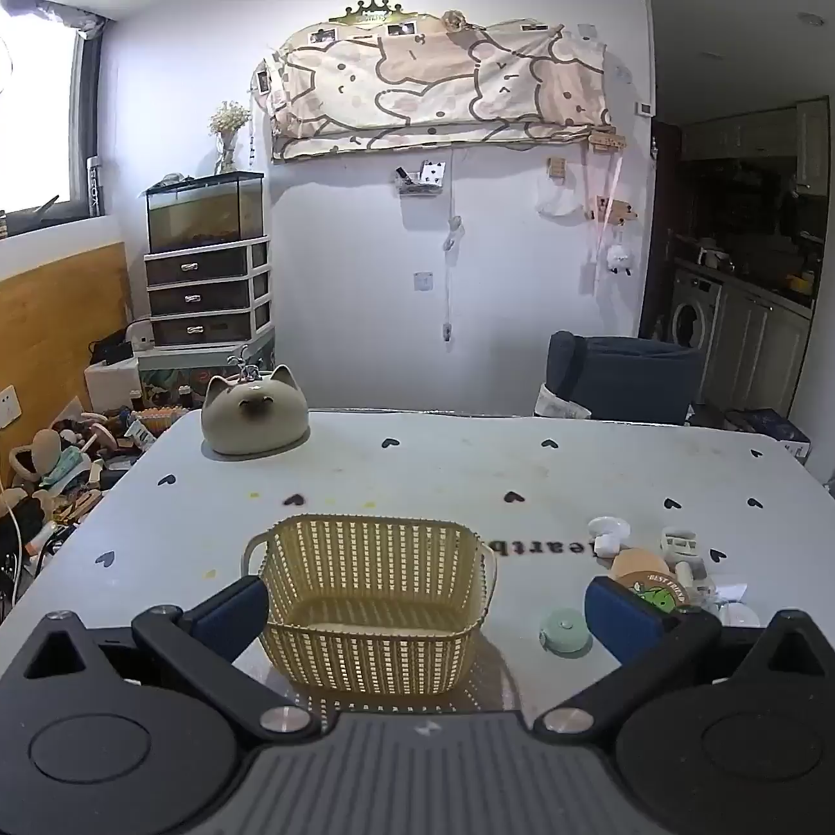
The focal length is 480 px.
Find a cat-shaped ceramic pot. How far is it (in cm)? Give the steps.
Location: (261, 415)
Opposite edges: (248, 381), (260, 453)
Size in the image = √((260 - 248)² + (453 - 381)²) = 73 px
Actual size ≈ 11.5 cm
Depth = focal length × actual size / size in the image = 480 × 11.5 / 73 = 75.6 cm
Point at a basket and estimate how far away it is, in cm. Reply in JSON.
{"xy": [379, 607], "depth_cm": 47.7}
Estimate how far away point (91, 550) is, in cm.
51.7
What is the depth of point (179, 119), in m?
1.07
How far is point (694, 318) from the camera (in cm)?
276.6
